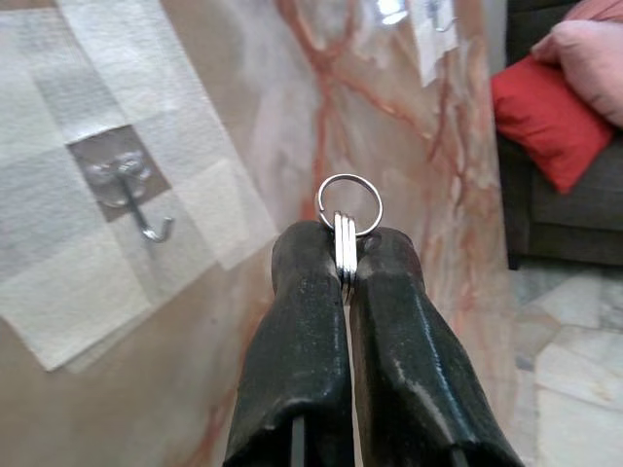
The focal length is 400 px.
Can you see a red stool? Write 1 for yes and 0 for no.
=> 0
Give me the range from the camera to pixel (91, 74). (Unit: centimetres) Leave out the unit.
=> 12
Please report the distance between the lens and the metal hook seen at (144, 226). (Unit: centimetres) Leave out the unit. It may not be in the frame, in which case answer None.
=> 13
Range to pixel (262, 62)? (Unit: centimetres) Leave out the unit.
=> 17
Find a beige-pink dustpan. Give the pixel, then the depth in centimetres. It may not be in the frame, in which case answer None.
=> None
